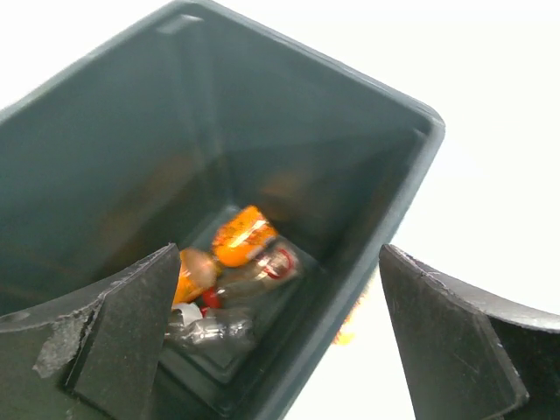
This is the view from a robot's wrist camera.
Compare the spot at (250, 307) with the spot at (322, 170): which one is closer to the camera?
The spot at (322, 170)
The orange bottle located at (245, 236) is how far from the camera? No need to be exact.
About 501 mm
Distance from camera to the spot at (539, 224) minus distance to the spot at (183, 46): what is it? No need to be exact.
About 271 mm
